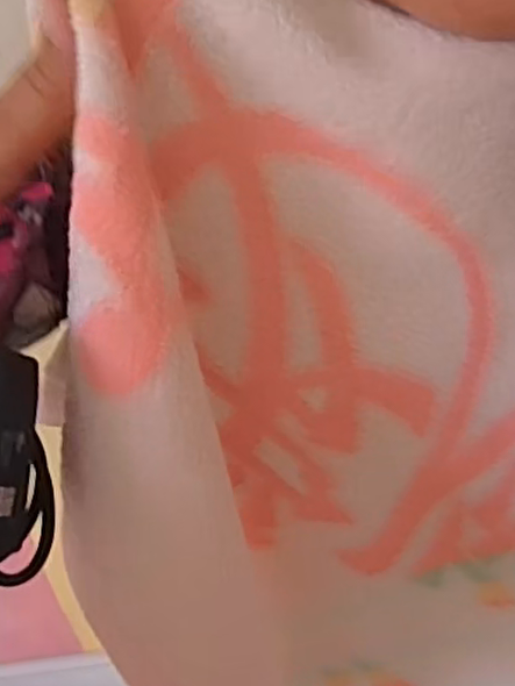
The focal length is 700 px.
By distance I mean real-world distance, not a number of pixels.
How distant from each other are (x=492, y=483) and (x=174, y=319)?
7.63 inches

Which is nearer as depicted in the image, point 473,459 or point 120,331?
point 120,331

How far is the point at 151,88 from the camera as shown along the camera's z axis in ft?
0.907

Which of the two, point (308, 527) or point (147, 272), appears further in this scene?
point (308, 527)

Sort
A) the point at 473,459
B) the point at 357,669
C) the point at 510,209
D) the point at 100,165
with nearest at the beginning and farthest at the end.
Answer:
the point at 100,165 < the point at 510,209 < the point at 473,459 < the point at 357,669

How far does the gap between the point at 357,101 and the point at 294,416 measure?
0.143m

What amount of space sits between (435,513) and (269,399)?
0.120m

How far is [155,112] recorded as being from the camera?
279mm

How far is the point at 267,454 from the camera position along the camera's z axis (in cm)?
35.0

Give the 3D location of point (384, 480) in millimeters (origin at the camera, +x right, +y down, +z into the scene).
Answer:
(67, 73, 359)

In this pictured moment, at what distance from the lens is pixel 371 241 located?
0.301m

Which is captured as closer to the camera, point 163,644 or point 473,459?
point 163,644

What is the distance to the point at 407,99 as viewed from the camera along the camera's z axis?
0.836 ft

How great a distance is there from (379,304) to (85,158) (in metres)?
0.128

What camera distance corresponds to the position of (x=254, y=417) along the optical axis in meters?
0.339

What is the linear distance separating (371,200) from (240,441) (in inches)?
5.10

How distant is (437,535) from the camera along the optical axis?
378 millimetres

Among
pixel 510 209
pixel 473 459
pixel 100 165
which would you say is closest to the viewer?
pixel 100 165

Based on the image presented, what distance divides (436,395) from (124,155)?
174 millimetres

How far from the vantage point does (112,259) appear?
26.0 centimetres

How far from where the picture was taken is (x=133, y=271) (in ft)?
0.854

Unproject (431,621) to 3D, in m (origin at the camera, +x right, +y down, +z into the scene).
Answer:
(0.110, 0.178, 0.417)

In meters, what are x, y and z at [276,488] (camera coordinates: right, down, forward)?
(0.010, 0.076, 0.361)
